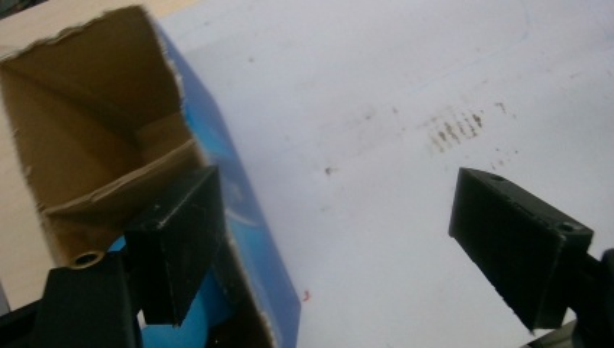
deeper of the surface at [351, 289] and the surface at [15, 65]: the surface at [351, 289]
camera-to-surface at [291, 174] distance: 34.7 cm
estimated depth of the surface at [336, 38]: 36.4 cm
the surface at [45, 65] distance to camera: 20.7 cm
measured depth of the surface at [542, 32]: 36.8 cm
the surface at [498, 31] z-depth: 36.7 cm
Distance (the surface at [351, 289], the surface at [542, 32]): 37.1 cm
